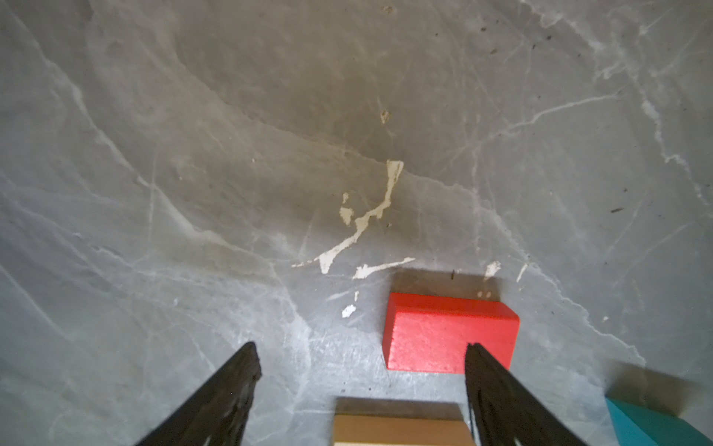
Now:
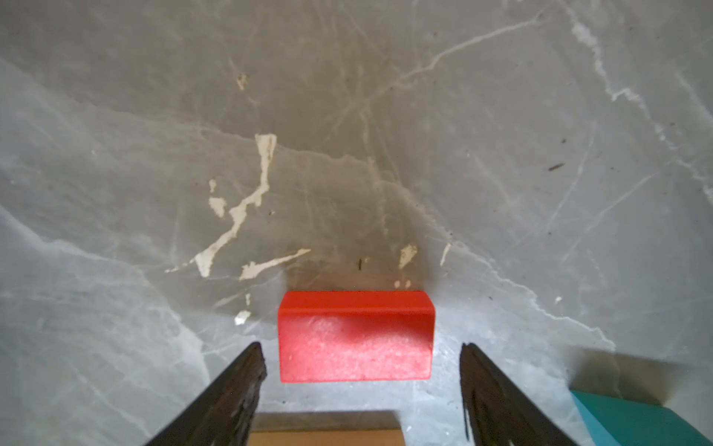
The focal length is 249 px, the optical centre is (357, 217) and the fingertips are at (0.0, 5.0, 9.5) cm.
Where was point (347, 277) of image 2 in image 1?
[440, 284]
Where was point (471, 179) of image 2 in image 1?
[551, 213]
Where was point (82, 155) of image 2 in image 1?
[243, 161]
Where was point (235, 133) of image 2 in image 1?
[372, 157]
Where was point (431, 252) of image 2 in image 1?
[511, 269]
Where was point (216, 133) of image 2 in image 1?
[356, 156]
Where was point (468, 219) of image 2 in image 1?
[544, 245]
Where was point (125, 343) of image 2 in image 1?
[245, 326]
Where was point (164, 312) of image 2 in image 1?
[284, 301]
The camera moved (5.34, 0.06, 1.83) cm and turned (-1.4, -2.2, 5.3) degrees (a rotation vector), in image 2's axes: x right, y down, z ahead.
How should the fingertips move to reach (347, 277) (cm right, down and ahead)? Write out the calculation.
Match in image 1: (440, 284)
Lens distortion: small
With the camera's turn undone = (440, 284) rotated by (1.4, 2.2, -5.3) degrees = (456, 270)
Shift in x = 456 - 347 = 109 px
Pixels from centre = 456 - 357 = 99 px
Depth = (focal length * move right - pixels from centre * move ahead) / shift = (249 * 5.34 - 99 * 1.83) / 109 = (1329.66 - 181.17) / 109 = 1148.49 / 109 = 10.5 cm
Right of the camera ≈ -0.4 cm
Down from the camera ≈ 2.4 cm
From the fingertips = (right, down, depth) - fingertips = (-0.4, 2.4, 10.5) - (0.0, 5.0, 9.5) = (-0.4, -2.6, 1.0) cm
Would the fingertips close on that exact spot? no
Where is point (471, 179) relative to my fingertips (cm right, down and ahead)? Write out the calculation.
Match in image 1: (551, 213)
Lens distortion: small
With the camera's turn undone = (551, 213) rotated by (1.4, 2.2, -5.3) degrees = (566, 188)
Shift in x = 566 - 471 = 95 px
Pixels from centre = 566 - 357 = 209 px
Depth = (focal length * move right - pixels from centre * move ahead) / shift = (249 * 5.34 - 209 * 1.83) / 95 = (1329.66 - 382.47) / 95 = 947.19 / 95 = 10.0 cm
Right of the camera = (x - centre x) * depth / focal length = (471 - 357) * 10.0 / 249 = 4.6 cm
Down from the camera = (y - centre y) * depth / focal length = (179 - 217) * 10.0 / 249 = -1.5 cm
From the fingertips = (right, down, depth) - fingertips = (4.6, -1.5, 10.0) - (0.0, 5.0, 9.5) = (4.6, -6.5, 0.5) cm
Would the fingertips close on that exact spot? no
